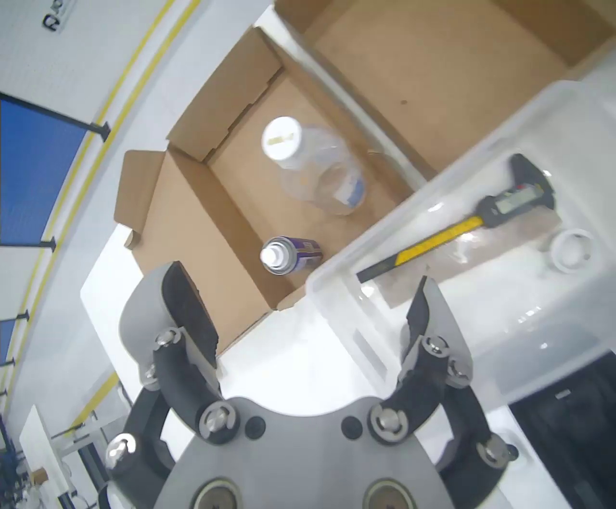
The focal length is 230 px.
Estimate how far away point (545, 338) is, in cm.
21.8
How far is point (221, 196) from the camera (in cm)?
37.7
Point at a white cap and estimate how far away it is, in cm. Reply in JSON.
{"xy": [282, 139], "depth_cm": 15.5}
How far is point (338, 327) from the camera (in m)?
0.244
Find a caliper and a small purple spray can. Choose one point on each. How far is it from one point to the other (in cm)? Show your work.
Caliper: pixel (457, 226), depth ≈ 26.4 cm
Small purple spray can: pixel (288, 255), depth ≈ 26.0 cm
Gap in the image plane ≈ 19.9 cm
Depth gap = 26.4 − 26.0 = 0.4 cm
Total distance = √(gap in the image plane² + depth gap²) = √(19.9² + 0.4²) = 19.9 cm
